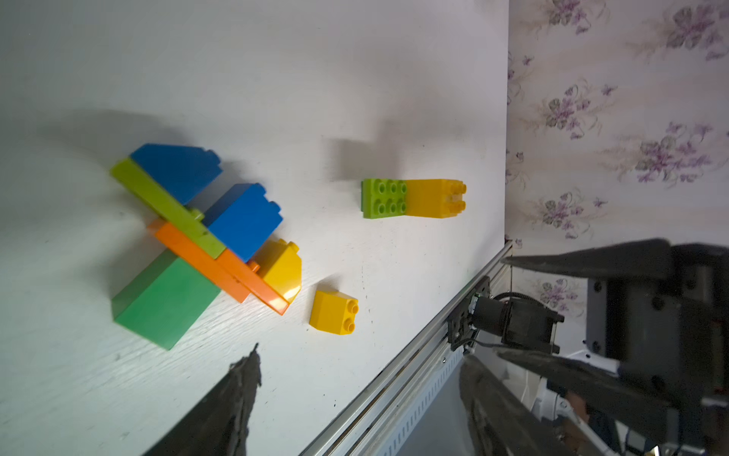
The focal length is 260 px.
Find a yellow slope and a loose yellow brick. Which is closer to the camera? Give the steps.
Yellow slope: pixel (281, 271), depth ≈ 18.5 cm
Loose yellow brick: pixel (334, 311), depth ≈ 24.0 cm
Depths: 18.5 < 24.0
Closer: yellow slope
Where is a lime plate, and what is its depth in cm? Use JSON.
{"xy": [384, 197], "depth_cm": 22.0}
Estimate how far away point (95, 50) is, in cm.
13.3
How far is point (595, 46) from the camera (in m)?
0.558
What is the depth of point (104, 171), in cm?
13.9
